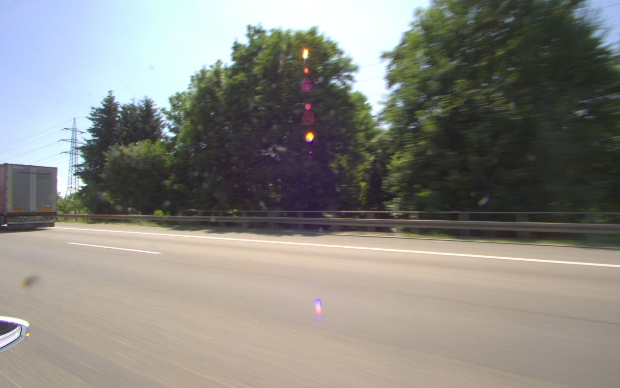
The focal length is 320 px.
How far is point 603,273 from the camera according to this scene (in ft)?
22.5

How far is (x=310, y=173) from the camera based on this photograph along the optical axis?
20940 mm

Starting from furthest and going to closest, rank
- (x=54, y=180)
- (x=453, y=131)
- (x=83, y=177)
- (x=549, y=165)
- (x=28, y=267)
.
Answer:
(x=83, y=177)
(x=54, y=180)
(x=453, y=131)
(x=549, y=165)
(x=28, y=267)

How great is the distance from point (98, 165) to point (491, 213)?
38.8 meters

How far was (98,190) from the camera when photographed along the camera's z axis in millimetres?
34043

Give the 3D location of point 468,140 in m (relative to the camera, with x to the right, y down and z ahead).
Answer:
(7.07, -2.56, 14.17)

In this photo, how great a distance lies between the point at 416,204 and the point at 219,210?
16145mm

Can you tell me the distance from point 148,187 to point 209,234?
14.8m

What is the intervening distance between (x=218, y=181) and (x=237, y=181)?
155 centimetres

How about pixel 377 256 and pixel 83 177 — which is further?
pixel 83 177

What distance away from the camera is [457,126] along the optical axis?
51.2ft

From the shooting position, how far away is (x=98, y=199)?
3447 centimetres

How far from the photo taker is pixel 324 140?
978 inches

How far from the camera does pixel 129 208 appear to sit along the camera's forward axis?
3059 cm

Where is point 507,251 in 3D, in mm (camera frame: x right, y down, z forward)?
(6202, 1568, 9983)

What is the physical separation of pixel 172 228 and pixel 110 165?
50.1ft

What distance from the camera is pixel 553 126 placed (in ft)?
48.2

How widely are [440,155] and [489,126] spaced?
237cm

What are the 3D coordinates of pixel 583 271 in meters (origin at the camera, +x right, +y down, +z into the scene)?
(6.13, 1.54, 7.13)

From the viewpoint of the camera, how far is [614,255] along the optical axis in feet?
30.1

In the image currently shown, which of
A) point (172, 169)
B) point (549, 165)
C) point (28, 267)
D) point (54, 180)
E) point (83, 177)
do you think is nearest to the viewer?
point (28, 267)

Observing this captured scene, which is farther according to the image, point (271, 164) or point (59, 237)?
point (271, 164)
